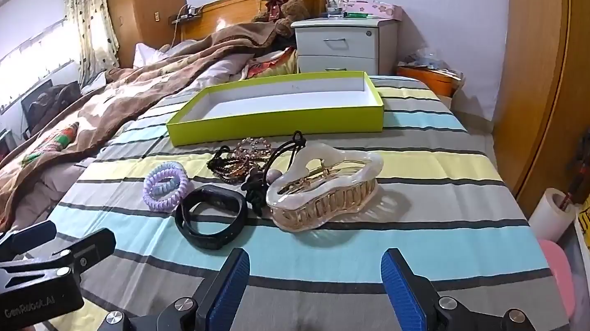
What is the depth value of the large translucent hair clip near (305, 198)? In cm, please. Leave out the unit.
16.7
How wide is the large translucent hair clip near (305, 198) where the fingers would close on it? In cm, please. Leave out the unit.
7.4
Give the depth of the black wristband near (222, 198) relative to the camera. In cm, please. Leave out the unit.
20.1
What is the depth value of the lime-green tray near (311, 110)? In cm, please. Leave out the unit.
27.1
